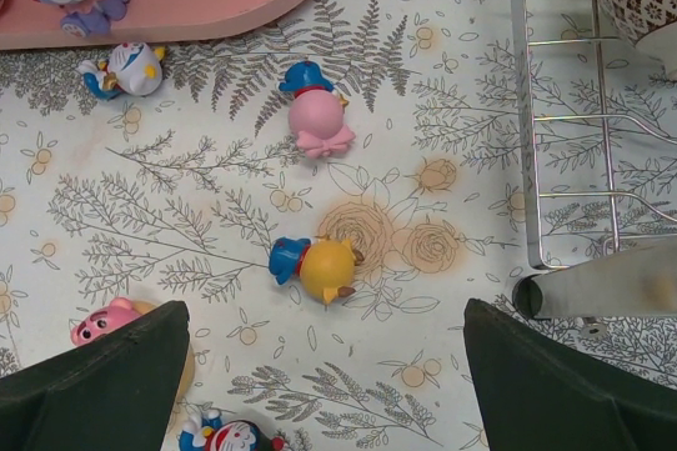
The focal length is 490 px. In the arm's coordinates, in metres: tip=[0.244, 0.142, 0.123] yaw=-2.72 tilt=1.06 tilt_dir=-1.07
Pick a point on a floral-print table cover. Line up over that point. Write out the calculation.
Floral-print table cover: pixel (73, 203)
Going straight down, the gripper lands at: (357, 324)
Error right in the picture ~ -0.168 m
Error up in the picture ~ 0.071 m
Picture right, in the arm's axes = (cos(yaw), sin(yaw)) = (cos(-2.72), sin(-2.72)) = (-0.912, -0.409)
Picture up, in the arm's axes = (-sin(yaw), cos(yaw)) = (0.409, -0.912)
Move = error right * picture right + error up * picture up = -0.168 * (-0.912, -0.409) + 0.071 * (0.409, -0.912) = (0.182, 0.004) m
New position = tip + move = (0.244, 0.142) + (0.182, 0.004) = (0.426, 0.146) m
Distance to move = sqrt(0.182**2 + 0.004**2) = 0.182 m
Lined up already (within 0.02 m)? 0.182 >= 0.02, so no
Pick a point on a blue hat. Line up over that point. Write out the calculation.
Blue hat: pixel (302, 75)
Going straight down, the gripper lands at: (357, 324)
Error right in the picture ~ -0.025 m
Error up in the picture ~ 0.130 m
Picture right, in the arm's axes = (cos(yaw), sin(yaw)) = (cos(-2.72), sin(-2.72)) = (-0.912, -0.409)
Picture up, in the arm's axes = (-sin(yaw), cos(yaw)) = (0.409, -0.912)
Move = error right * picture right + error up * picture up = -0.025 * (-0.912, -0.409) + 0.130 * (0.409, -0.912) = (0.076, -0.108) m
New position = tip + move = (0.244, 0.142) + (0.076, -0.108) = (0.320, 0.034) m
Distance to move = sqrt(0.076**2 + (-0.108)**2) = 0.132 m
Lined up already (within 0.02 m)? 0.132 >= 0.02, so no
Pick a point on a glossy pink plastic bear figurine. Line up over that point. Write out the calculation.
Glossy pink plastic bear figurine: pixel (120, 312)
Going straight down, the gripper lands at: (357, 324)
Error right in the picture ~ -0.115 m
Error up in the picture ~ 0.005 m
Picture right, in the arm's axes = (cos(yaw), sin(yaw)) = (cos(-2.72), sin(-2.72)) = (-0.912, -0.409)
Picture up, in the arm's axes = (-sin(yaw), cos(yaw)) = (0.409, -0.912)
Move = error right * picture right + error up * picture up = -0.115 * (-0.912, -0.409) + 0.005 * (0.409, -0.912) = (0.107, 0.042) m
New position = tip + move = (0.244, 0.142) + (0.107, 0.042) = (0.351, 0.184) m
Distance to move = sqrt(0.107**2 + 0.042**2) = 0.115 m
Lined up already (within 0.02 m)? 0.115 >= 0.02, so no
